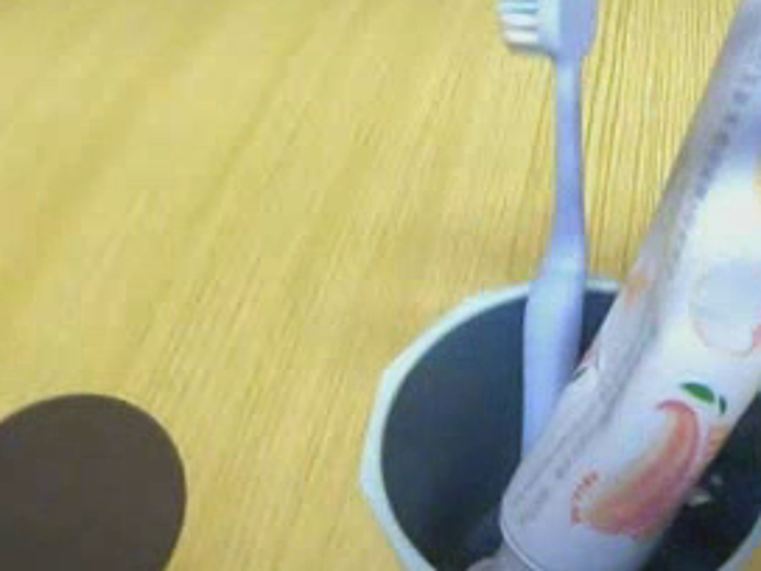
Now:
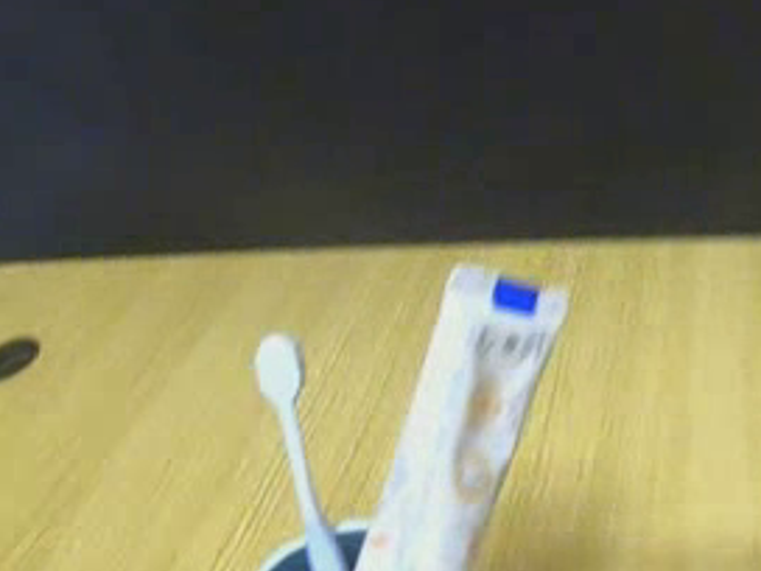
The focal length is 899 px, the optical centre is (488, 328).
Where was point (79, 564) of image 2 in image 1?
out of view
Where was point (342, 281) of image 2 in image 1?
out of view
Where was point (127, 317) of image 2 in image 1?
out of view
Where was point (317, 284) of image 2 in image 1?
out of view
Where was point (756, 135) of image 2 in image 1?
out of view
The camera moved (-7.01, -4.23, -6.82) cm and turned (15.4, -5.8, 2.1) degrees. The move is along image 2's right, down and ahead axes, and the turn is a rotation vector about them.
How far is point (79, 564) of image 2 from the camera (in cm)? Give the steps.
In image 1: out of view, so can't triangulate
Estimated depth ≈ 42.6 cm
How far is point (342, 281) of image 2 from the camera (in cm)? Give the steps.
In image 1: out of view, so can't triangulate
Estimated depth ≈ 60.1 cm
